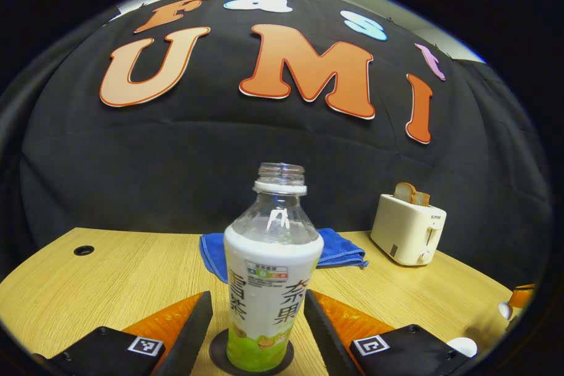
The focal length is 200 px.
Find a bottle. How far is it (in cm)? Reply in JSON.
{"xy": [271, 237], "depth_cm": 10.4}
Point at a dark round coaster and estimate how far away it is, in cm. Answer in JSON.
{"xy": [220, 359], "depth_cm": 16.3}
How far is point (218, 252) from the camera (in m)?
0.407
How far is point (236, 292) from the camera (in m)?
0.119
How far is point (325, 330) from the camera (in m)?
0.095
